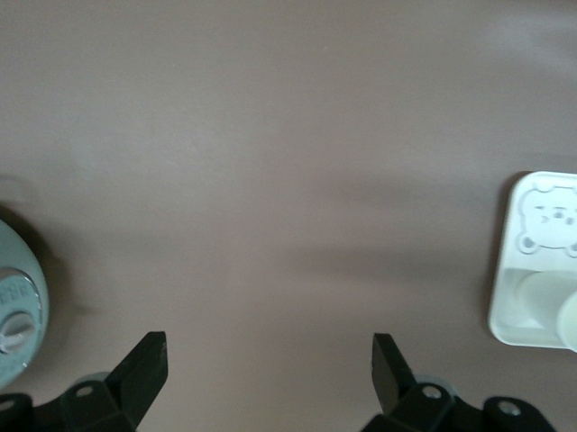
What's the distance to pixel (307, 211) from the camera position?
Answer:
Looks like 42.7 centimetres.
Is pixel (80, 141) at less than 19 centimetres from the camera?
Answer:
No
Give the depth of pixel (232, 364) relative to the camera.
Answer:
About 45.3 centimetres.
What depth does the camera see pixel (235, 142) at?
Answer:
It's roughly 41.4 centimetres from the lens.
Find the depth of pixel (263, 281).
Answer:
Looks like 43.8 centimetres.
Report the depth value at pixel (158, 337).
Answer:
About 14.6 centimetres from the camera.
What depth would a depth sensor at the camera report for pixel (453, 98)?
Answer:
41.2 centimetres from the camera.
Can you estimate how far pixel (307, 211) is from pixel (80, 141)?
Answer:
About 28.3 centimetres.
